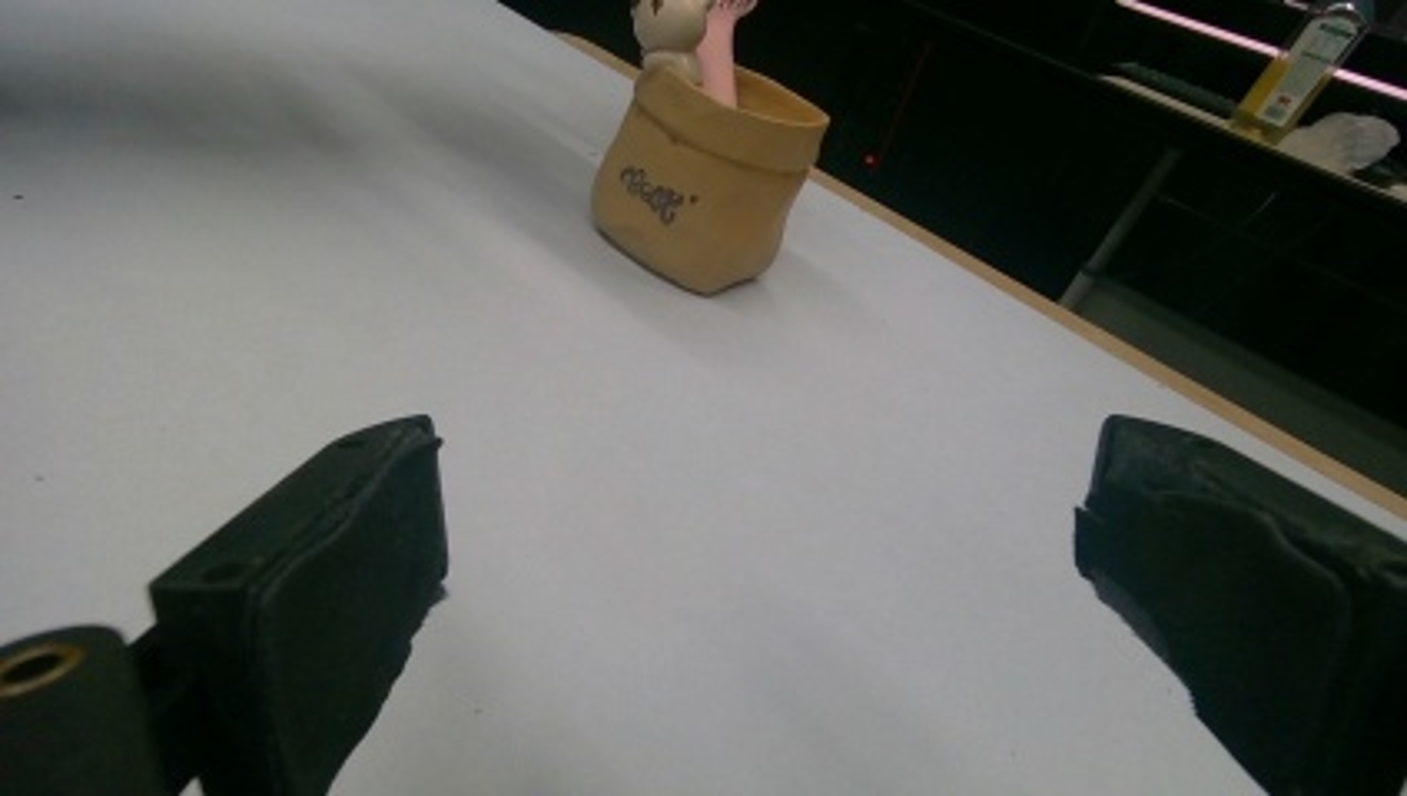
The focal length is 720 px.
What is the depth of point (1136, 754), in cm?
17.9
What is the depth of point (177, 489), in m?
0.158
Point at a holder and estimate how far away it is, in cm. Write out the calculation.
Position in the image: (705, 154)
Opposite edges: (615, 137), (787, 209)
Apparent span = √((787 - 615)² + (209 - 137)²) = 186 px
Actual span ≈ 7.6 cm
Depth = focal length × actual span / apparent span = 720 × 7.6 / 186 = 29.4 cm
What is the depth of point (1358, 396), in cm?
134.3
